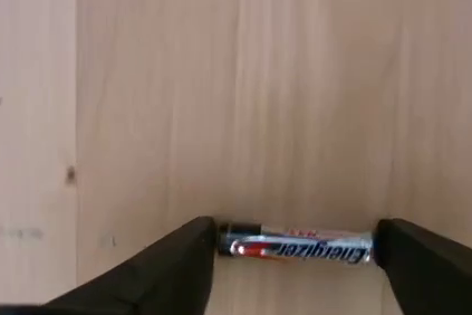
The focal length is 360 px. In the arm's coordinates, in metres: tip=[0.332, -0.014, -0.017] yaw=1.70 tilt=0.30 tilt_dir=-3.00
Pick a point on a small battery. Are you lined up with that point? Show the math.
Small battery: pixel (252, 240)
Going straight down, the gripper lands at: (307, 230)
Error right in the picture ≈ -0.015 m
Error up in the picture ≈ 0.000 m
Picture right, in the arm's axes = (cos(yaw), sin(yaw)) = (cos(1.70), sin(1.70)) = (-0.129, 0.992)
Picture up, in the arm's axes = (-sin(yaw), cos(yaw)) = (-0.992, -0.129)
Move = error right × picture right + error up × picture up = -0.015 × (-0.129, 0.992) + 0.000 × (-0.992, -0.129) = (0.002, -0.015) m
Goal = tip + move = (0.332, -0.014) + (0.002, -0.015) = (0.334, -0.029) m
Distance to move = √(0.002² + (-0.015)²) = 0.015 m
Lined up (within 0.02 m)? 0.015 < 0.02, so yes
